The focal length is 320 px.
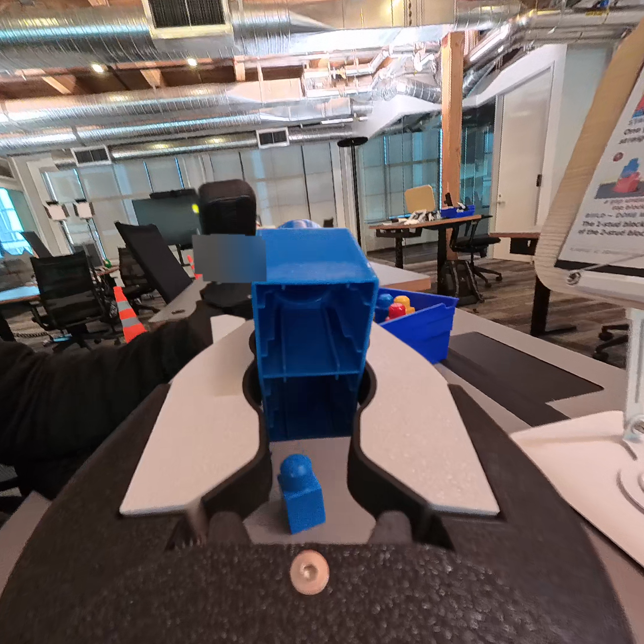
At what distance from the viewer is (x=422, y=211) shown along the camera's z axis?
11.109 feet

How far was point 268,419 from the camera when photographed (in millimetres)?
107

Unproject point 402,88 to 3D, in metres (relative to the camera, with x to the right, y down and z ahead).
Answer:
(1.145, -3.324, 5.012)

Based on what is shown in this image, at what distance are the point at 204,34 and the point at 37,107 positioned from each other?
123.70 inches

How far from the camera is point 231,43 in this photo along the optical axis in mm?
3116

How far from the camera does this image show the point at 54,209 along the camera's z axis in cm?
495.8

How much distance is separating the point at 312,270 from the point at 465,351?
0.549 m

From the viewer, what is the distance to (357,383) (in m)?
0.101

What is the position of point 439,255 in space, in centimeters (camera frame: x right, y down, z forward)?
(122.9, -67.4, 354.6)

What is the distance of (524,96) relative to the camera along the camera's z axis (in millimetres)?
4895

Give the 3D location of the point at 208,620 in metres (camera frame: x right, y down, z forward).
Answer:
(-0.016, 0.041, 0.041)

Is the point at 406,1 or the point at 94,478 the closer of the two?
the point at 94,478

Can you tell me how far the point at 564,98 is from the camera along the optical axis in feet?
14.193

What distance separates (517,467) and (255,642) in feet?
0.197

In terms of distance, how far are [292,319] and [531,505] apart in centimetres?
8.0

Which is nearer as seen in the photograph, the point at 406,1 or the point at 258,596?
the point at 258,596

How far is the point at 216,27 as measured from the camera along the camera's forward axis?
2875 millimetres

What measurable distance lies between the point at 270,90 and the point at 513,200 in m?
4.045

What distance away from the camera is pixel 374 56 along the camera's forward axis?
4.749 metres

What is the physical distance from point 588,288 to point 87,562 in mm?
345

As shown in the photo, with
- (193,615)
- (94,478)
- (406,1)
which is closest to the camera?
(193,615)

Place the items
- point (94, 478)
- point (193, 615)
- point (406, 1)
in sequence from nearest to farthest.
point (193, 615) → point (94, 478) → point (406, 1)
